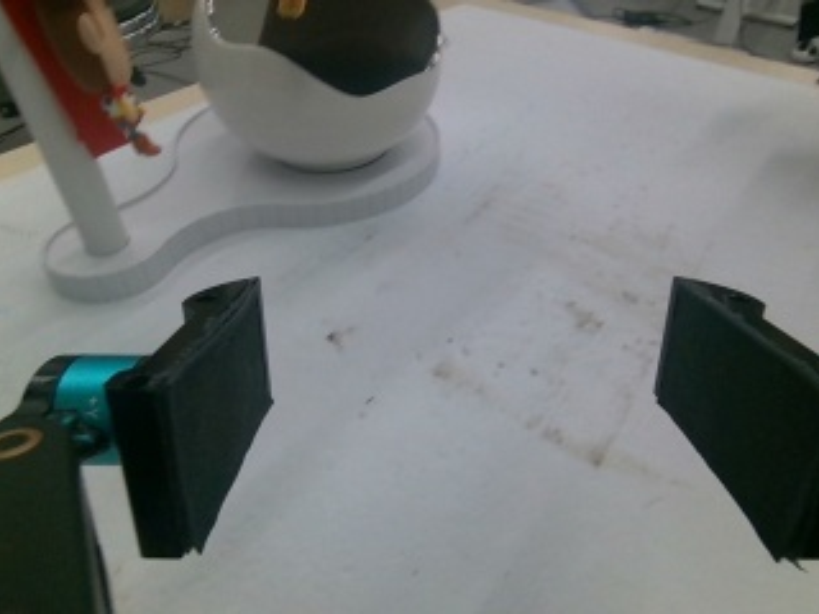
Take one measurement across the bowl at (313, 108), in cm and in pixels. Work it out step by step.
Physical size: about 12.3 cm
Opposite edges: (200, 84), (436, 84)
Apparent size = 436 - 200 = 236 px
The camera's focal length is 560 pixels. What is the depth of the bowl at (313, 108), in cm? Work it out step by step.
Distance = focal length * physical size / apparent size = 560 * 12.3 / 236 = 29.2 cm
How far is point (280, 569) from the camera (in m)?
0.173
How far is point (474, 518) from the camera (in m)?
0.188
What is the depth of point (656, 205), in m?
0.341
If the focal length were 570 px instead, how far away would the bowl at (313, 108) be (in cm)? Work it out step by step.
Distance = focal length * physical size / apparent size = 570 * 12.3 / 236 = 29.7 cm
